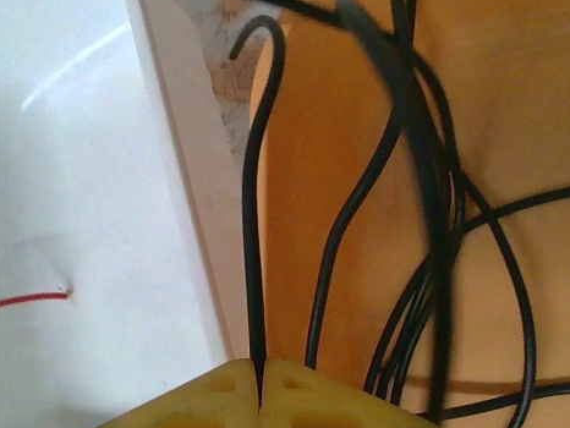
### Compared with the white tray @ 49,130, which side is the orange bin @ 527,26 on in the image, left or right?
right

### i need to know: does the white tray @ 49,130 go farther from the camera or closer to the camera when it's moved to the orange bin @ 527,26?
closer

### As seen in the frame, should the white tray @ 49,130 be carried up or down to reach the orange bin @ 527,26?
up

